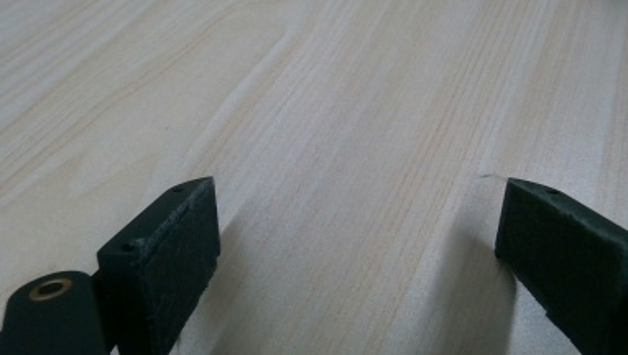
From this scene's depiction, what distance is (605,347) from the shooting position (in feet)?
0.202

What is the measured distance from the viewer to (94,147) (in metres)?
0.122

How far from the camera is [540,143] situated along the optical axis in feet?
0.388

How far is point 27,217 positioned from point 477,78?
0.520 ft

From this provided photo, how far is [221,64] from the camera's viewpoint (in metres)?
0.138

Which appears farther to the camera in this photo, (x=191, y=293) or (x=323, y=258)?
(x=323, y=258)

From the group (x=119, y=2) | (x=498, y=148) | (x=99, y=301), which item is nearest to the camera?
(x=99, y=301)

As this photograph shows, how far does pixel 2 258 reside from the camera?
105mm

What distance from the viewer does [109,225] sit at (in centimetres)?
10.9

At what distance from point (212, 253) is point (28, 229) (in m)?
0.060

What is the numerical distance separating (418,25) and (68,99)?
13.8 centimetres

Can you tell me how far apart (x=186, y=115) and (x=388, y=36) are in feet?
0.278

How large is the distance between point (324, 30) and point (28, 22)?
12.4cm

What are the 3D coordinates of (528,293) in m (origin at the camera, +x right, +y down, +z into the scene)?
(0.059, 0.032, 0.096)

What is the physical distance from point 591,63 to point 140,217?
165 mm

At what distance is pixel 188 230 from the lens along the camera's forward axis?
7.5 cm

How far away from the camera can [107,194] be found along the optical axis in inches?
4.49

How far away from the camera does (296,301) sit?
0.097 metres

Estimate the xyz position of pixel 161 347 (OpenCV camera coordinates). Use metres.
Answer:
(-0.028, 0.031, 0.066)

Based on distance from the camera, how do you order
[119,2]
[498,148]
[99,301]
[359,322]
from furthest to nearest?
[119,2], [498,148], [359,322], [99,301]

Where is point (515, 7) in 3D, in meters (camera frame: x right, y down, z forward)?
(0.088, -0.074, 0.151)

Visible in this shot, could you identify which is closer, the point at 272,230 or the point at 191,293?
the point at 191,293

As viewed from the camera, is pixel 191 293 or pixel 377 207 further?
pixel 377 207
